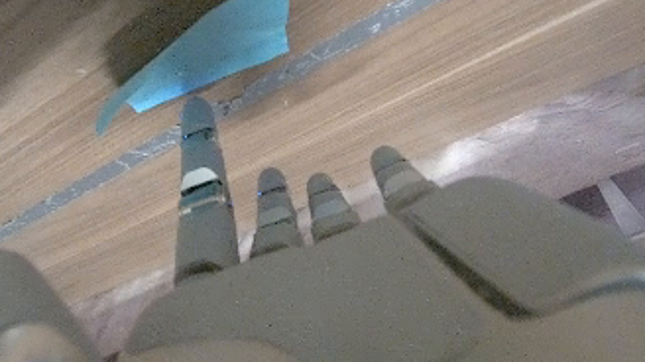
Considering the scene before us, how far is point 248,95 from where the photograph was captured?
0.221 meters

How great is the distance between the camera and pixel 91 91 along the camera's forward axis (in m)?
0.167

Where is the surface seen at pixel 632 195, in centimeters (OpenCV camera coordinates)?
(25.9, 0.9, 44.7)

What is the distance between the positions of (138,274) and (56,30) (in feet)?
1.397

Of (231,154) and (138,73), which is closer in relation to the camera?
(138,73)

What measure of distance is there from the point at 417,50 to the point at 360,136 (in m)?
0.101

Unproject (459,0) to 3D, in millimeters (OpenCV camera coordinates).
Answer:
(61, -78, 218)

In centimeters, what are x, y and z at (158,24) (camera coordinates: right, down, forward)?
(-6.0, -5.2, 14.8)

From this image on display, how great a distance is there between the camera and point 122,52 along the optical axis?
0.154m

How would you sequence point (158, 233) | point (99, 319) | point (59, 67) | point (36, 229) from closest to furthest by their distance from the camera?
point (59, 67)
point (36, 229)
point (158, 233)
point (99, 319)

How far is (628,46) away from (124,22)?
374 millimetres

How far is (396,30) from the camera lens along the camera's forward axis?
8.64 inches

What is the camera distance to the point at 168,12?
0.475 ft

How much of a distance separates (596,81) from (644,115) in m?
0.042

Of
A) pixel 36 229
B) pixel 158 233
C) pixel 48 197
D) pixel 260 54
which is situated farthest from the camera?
pixel 158 233

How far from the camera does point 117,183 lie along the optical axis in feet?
0.844

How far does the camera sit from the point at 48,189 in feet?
0.754

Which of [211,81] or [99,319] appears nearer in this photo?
[211,81]

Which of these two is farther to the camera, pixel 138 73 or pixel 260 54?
pixel 260 54

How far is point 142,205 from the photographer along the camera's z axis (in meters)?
0.308

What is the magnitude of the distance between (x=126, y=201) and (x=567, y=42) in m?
0.309

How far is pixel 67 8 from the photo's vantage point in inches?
4.92

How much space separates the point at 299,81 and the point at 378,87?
0.203 ft
